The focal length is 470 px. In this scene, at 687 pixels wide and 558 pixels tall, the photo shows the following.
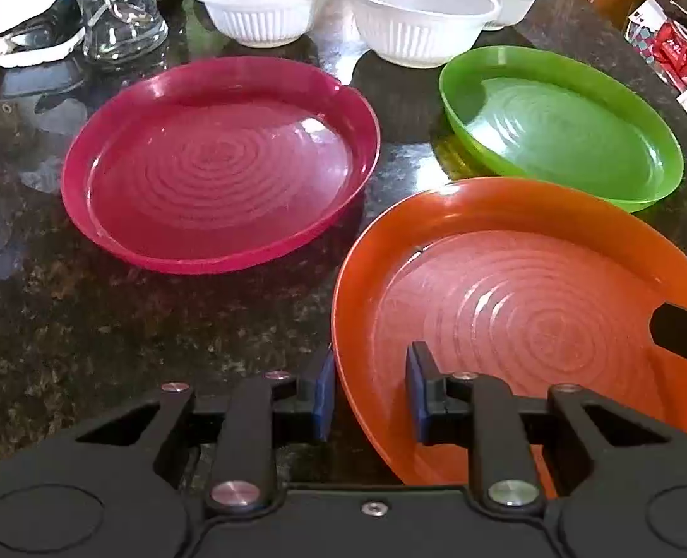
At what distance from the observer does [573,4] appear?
1.652 ft

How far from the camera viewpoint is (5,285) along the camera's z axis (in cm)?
21.2

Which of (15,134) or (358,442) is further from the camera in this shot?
(15,134)

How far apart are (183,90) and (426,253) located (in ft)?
0.711

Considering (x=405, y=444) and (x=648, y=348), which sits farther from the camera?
(x=648, y=348)

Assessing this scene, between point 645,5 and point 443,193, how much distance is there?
2.695 metres

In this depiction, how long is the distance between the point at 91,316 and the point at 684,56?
2.320 metres

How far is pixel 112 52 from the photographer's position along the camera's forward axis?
0.344m

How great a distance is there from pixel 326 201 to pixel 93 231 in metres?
0.126

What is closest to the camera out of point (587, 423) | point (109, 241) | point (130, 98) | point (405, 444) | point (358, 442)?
point (587, 423)

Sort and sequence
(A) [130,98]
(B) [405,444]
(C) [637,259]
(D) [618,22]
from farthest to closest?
(D) [618,22] → (A) [130,98] → (C) [637,259] → (B) [405,444]

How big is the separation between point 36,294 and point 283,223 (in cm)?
14.1

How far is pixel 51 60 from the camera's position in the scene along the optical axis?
1.169 ft

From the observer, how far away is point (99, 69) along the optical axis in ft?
1.126

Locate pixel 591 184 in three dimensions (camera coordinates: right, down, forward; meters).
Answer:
(0.163, -0.061, 0.276)

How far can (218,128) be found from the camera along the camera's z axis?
11.39 inches

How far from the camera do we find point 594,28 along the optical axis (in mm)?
458

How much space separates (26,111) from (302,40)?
0.248m

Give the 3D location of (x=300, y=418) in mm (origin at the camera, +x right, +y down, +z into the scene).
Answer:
(-9, 30, 97)

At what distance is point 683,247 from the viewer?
24.7 cm

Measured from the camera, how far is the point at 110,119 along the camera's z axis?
27.3cm

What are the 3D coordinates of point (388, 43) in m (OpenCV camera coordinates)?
(0.032, -0.175, 0.319)

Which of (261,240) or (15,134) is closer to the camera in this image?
(261,240)
